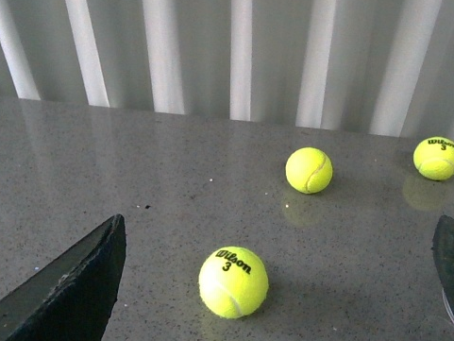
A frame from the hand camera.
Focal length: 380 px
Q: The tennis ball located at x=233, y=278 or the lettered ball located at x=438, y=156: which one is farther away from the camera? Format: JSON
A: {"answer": "lettered ball"}
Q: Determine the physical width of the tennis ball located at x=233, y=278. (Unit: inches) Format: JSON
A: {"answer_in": 2.6}
